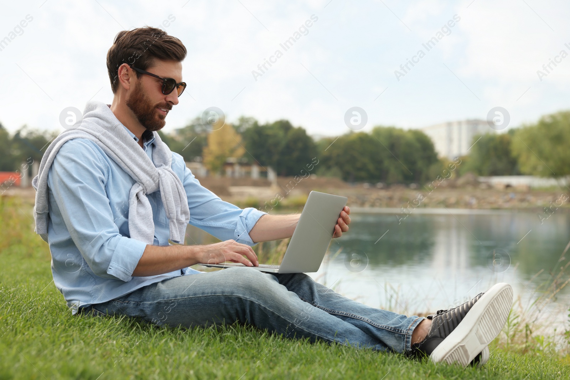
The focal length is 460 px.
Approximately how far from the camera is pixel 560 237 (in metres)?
14.7

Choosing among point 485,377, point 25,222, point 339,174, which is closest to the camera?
point 485,377

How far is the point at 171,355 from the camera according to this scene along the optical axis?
1517mm

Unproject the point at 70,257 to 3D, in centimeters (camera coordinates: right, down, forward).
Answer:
(-86, 27, 185)

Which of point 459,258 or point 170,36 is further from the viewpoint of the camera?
point 459,258

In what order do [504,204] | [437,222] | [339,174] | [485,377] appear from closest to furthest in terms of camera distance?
[485,377], [437,222], [504,204], [339,174]

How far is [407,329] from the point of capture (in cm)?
179

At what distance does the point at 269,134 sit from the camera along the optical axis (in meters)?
41.9

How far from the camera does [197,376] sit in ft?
4.45

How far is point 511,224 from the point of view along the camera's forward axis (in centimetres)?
2025

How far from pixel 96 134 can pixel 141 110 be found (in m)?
0.24

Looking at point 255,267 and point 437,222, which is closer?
point 255,267

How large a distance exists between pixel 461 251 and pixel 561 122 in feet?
85.4

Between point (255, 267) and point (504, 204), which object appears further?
point (504, 204)

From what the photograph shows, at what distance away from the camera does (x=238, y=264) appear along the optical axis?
2.01m

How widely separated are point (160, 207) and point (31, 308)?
2.23 feet

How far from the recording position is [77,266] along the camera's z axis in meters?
1.86

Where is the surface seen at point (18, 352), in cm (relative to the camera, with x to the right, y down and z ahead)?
(-76, 46, 132)

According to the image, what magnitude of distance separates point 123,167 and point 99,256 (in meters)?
0.41

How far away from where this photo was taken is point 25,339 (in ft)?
4.81

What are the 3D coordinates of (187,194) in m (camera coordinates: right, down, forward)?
(-0.51, 0.02, 2.42)

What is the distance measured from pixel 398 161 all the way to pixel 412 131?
21.4 ft

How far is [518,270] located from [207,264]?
8.36 m
